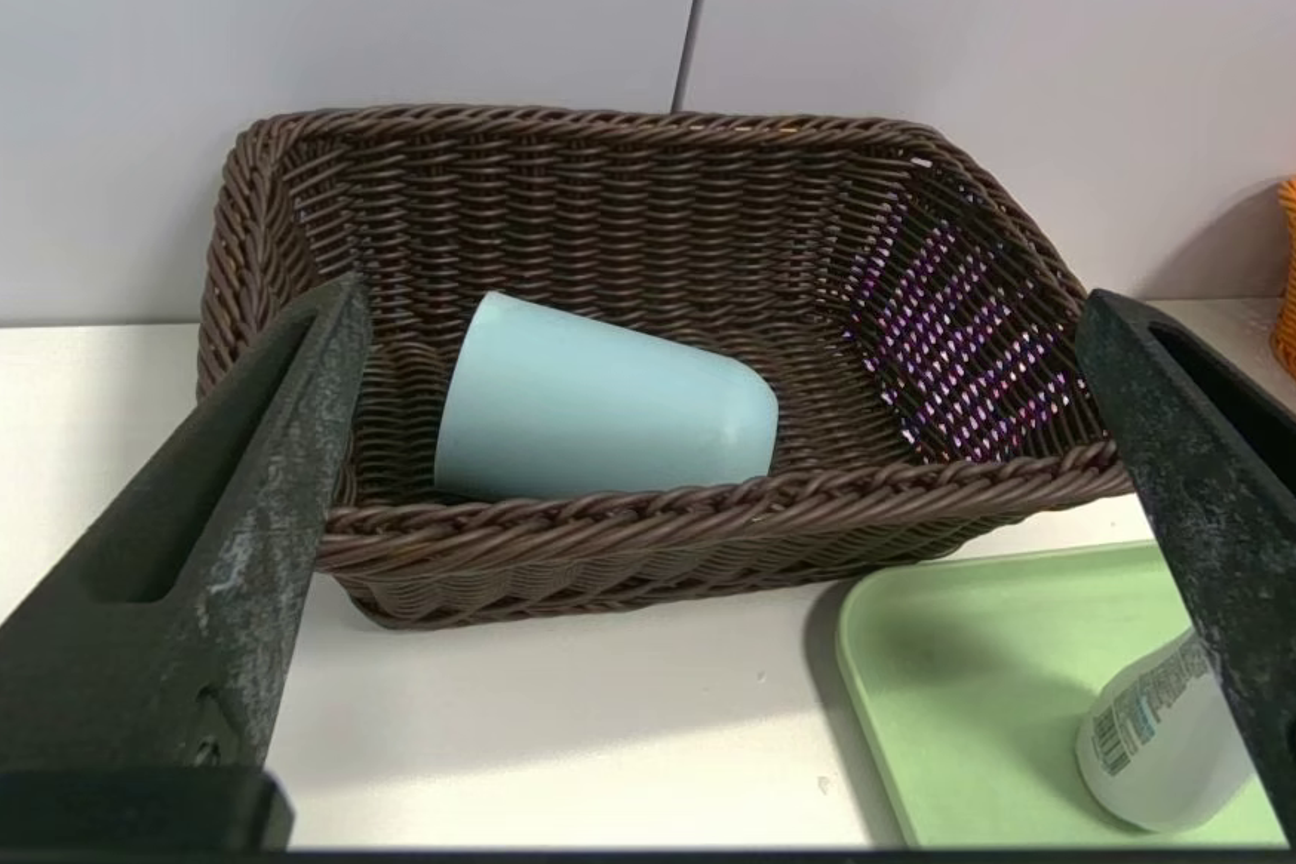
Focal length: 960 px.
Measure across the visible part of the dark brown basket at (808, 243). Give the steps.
Physical size ~ 18.6 cm
Edge pixels: (634, 114), (678, 597)
Size in the image = sqrt((678 - 634)**2 + (597 - 114)**2) = 485 px
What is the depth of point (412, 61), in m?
0.354
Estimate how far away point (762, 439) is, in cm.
30.8
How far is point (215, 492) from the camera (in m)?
0.084
